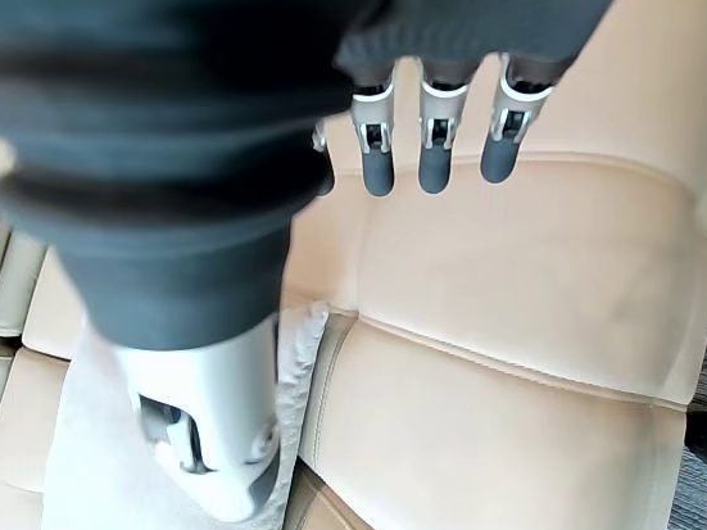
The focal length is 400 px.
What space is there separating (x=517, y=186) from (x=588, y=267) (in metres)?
0.086

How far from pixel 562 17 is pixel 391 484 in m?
0.382

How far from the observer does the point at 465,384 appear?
33.6 centimetres

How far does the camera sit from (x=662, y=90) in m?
0.337

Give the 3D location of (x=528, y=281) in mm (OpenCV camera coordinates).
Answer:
(141, 14, 327)

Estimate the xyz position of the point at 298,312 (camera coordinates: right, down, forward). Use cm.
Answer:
(-7.3, 6.3, 53.8)

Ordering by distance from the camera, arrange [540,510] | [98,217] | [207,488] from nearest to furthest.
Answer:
[98,217]
[207,488]
[540,510]

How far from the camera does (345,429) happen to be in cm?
43.0

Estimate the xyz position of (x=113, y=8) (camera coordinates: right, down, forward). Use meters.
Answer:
(-0.023, -0.025, 0.040)

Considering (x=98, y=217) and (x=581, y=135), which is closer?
(x=98, y=217)

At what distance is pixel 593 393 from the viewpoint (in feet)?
1.026

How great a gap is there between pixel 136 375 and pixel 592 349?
33.8 cm

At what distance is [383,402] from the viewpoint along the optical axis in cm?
39.7

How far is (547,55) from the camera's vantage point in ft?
0.260

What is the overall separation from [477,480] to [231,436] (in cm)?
30.3

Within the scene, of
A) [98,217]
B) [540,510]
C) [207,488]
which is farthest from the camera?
[540,510]

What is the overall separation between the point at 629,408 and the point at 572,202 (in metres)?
0.167

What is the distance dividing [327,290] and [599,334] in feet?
0.962

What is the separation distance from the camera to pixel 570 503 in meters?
0.298

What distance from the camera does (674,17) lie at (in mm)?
343

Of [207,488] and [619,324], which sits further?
[619,324]

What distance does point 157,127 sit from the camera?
1.74 inches

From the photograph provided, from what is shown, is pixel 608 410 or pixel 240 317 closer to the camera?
pixel 240 317
